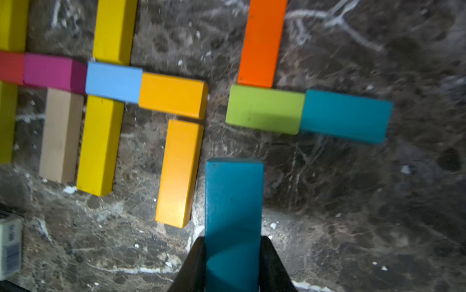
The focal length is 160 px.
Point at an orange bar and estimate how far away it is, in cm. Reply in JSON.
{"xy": [260, 42], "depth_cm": 13.3}
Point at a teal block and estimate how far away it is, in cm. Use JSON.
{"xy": [233, 196], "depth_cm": 8.2}
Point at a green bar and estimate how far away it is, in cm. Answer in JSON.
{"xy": [264, 109], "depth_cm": 13.4}
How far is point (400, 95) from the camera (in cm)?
13.1
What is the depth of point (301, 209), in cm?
14.7
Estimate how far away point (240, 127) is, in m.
0.152
